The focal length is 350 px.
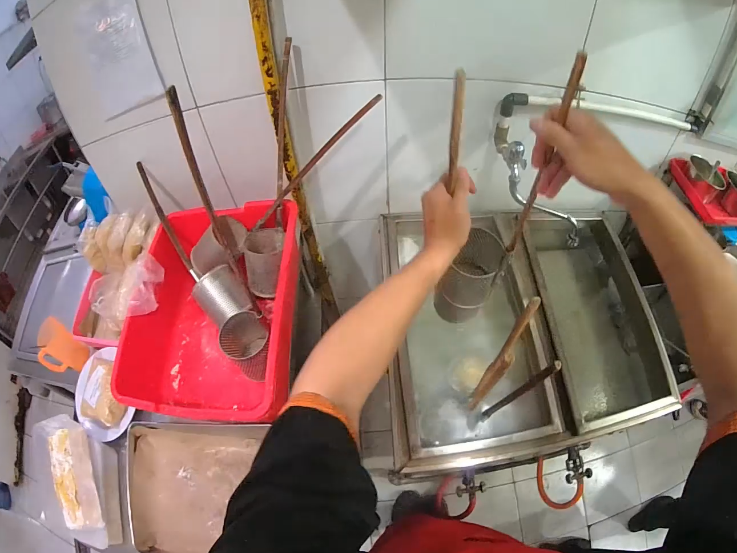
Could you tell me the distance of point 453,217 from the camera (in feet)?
1.435

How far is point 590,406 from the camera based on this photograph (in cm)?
62.9

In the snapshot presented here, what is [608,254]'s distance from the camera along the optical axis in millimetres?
866

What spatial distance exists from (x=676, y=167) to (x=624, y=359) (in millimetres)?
579

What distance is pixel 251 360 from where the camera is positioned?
0.583 metres

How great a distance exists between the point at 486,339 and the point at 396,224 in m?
0.354

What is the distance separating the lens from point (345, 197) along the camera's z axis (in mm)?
853

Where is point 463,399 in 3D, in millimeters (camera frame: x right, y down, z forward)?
(185, 249, 656)

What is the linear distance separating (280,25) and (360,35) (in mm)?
147

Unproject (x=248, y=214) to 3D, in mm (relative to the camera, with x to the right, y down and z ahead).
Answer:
(-261, -131, 722)

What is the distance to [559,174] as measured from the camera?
325 millimetres

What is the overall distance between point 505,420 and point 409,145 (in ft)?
1.993

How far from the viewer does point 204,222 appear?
2.334 ft

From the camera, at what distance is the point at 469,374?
2.242 ft

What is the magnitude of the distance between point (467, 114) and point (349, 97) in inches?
9.58

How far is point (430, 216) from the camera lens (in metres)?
0.451

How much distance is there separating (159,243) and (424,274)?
1.965ft

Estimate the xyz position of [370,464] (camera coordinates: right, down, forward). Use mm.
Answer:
(-14, 747, 1262)
